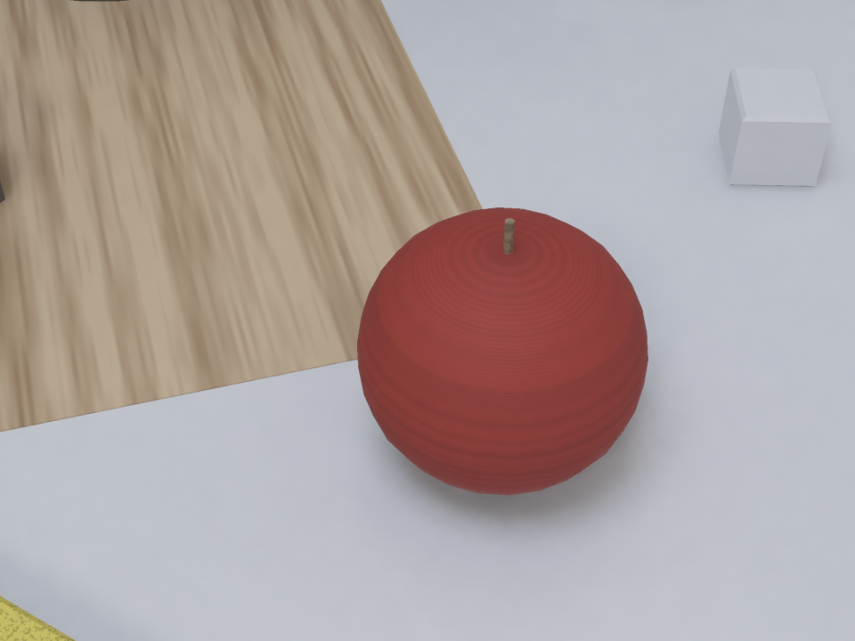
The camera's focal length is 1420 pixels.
Which of these two is further from the camera: the point at (702,320), the point at (639,308)?
Answer:
The point at (702,320).
Of the point at (207,132) and the point at (622,343), is the latter farther from the camera? True or false?
Answer:
False.
What's the z-distance of the point at (569,430) from the camera? Give it in centimeters.
Answer:
36.3cm.
farther from camera: the point at (43,625) or the point at (854,4)?
Answer:
The point at (854,4).
